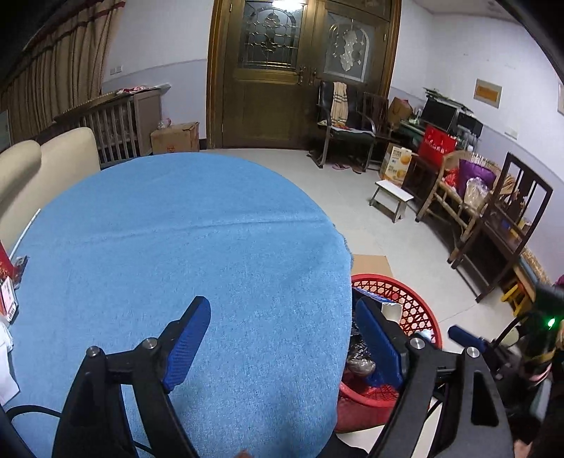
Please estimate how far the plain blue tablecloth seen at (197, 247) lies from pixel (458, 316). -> Best guess: 141.3 cm.
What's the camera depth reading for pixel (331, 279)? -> The depth is 28.4 cm.
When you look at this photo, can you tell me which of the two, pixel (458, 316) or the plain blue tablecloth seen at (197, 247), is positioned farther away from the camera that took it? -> pixel (458, 316)
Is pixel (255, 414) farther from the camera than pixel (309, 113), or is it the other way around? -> Pixel (309, 113) is further away.
